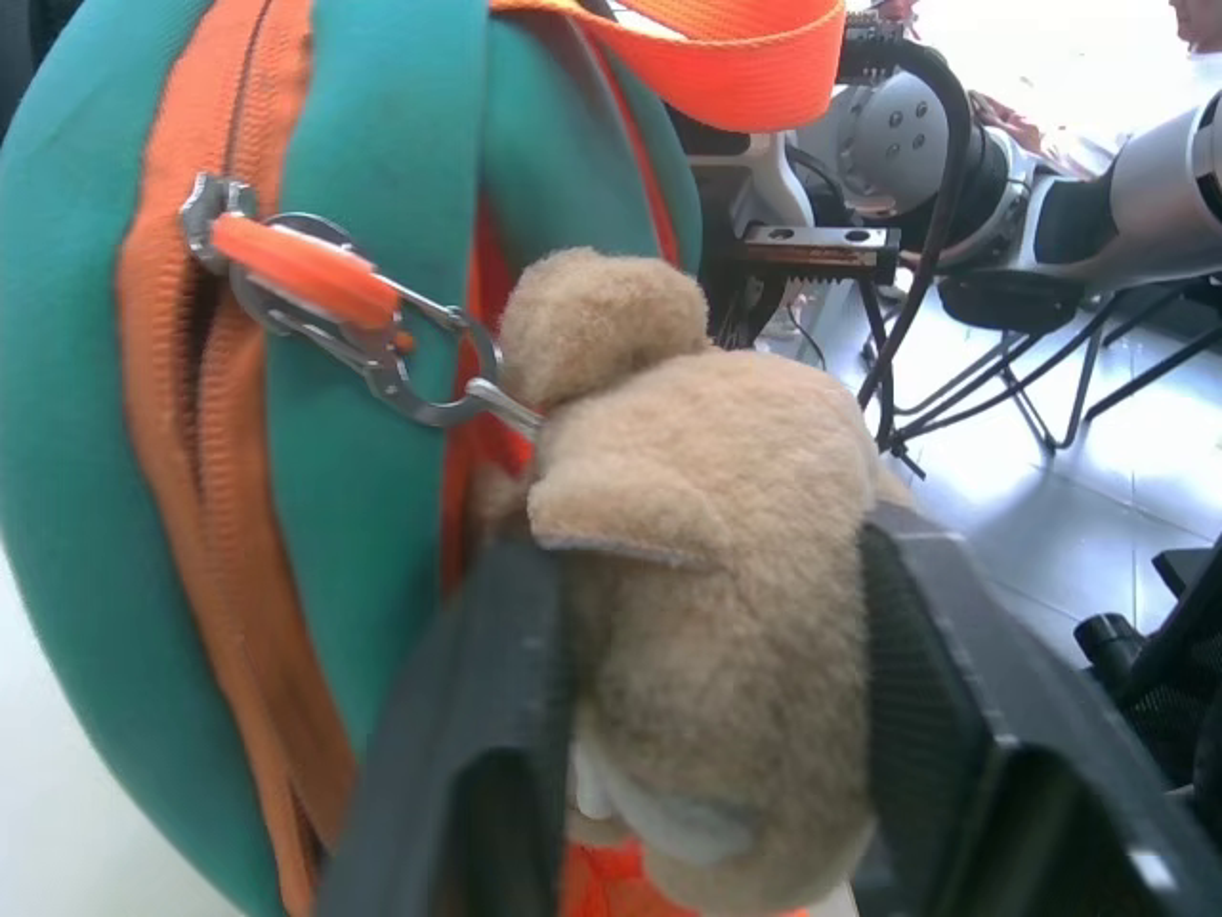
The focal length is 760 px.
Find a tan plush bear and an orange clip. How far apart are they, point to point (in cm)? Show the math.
Tan plush bear: pixel (707, 478), depth ~ 8.3 cm
Orange clip: pixel (329, 277), depth ~ 7.8 cm
Gap in the image plane ~ 4.5 cm
Depth gap = 8.3 - 7.8 = 0.5 cm
Total distance = sqrt(gap in the image plane**2 + depth gap**2) = sqrt(4.5**2 + 0.5**2) = 4.5 cm
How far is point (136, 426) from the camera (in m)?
0.08
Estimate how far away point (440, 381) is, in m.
0.09
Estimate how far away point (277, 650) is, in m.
0.09
